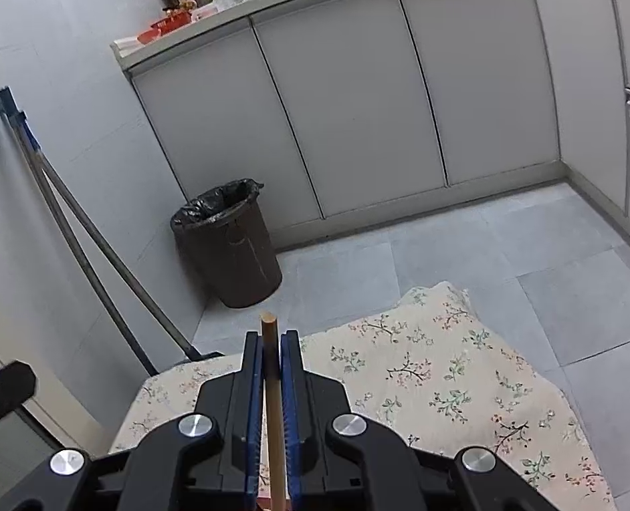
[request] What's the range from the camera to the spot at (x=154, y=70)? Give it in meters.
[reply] 1.055 meters, roughly.
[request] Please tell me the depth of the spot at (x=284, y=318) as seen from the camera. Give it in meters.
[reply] Roughly 1.103 meters from the viewpoint.
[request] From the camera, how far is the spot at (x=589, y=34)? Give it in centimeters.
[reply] It's 70.9 centimeters away.
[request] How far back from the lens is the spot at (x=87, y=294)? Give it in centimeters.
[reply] That's 75.6 centimeters.
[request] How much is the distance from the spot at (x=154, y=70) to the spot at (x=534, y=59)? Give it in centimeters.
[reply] Best guess: 111.9 centimeters.
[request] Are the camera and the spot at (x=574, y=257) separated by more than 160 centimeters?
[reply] No.
